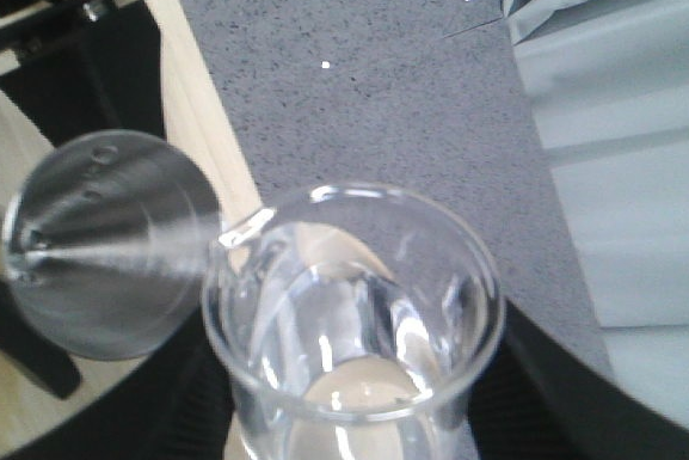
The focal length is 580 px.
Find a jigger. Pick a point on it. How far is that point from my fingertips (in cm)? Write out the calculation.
Where the fingertips would meet: at (356, 329), depth: about 11.7 cm
Jigger: at (103, 243), depth: about 13.5 cm
Forward = object depth - fingertip depth = 13.5 - 11.7 = 1.8 cm
Right of the fingertips: about -5.8 cm
Down from the fingertips: about -1.5 cm
Total distance = sqrt(forward^2 + right^2 + down^2) = sqrt(1.8^2 + (-5.8)^2 + (-1.5)^2) = 6.3 cm
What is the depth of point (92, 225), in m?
0.133
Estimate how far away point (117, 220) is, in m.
0.135
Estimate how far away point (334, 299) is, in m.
0.113
